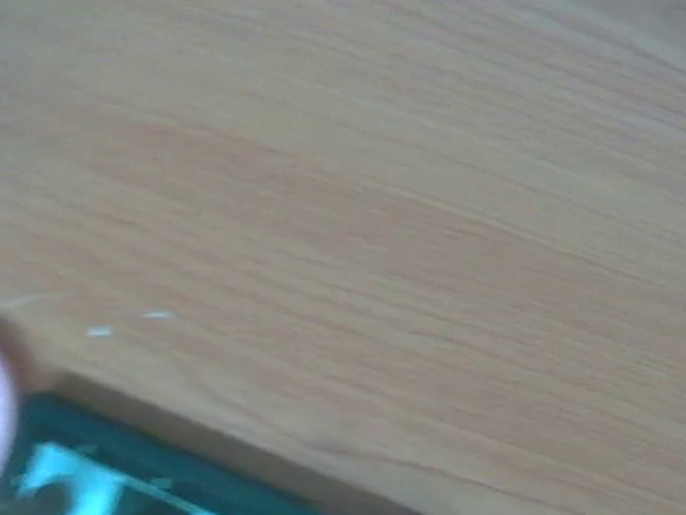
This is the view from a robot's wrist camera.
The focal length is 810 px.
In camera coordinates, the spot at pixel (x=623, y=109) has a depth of 29 centimeters.
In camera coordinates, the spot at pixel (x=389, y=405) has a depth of 29 centimeters.
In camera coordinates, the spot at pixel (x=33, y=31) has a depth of 33 centimeters.
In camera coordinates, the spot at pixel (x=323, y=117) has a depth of 31 centimeters.
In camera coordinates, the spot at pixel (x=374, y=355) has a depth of 29 centimeters.
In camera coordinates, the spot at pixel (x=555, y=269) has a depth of 28 centimeters.
